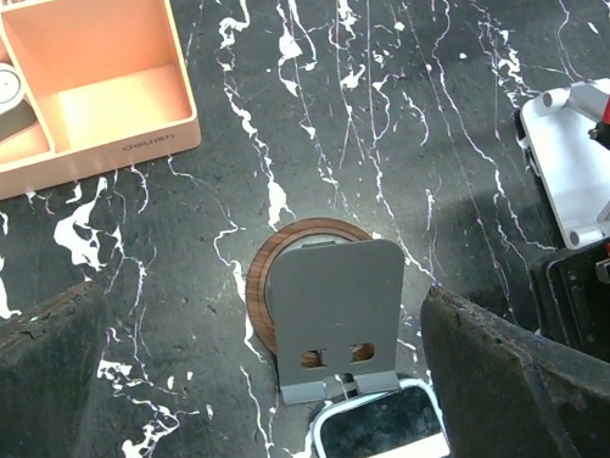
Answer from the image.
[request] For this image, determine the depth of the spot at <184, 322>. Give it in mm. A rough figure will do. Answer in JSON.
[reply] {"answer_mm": 315}
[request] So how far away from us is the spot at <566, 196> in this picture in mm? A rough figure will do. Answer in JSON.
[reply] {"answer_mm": 354}
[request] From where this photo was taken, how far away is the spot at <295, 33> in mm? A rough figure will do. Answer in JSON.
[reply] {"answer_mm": 365}
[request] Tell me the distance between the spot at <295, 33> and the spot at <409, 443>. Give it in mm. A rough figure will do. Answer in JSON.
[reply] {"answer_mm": 274}
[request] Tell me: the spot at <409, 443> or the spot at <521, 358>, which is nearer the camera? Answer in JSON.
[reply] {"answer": "spot at <521, 358>"}
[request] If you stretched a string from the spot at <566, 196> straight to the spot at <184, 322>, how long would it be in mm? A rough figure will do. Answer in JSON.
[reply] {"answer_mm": 258}
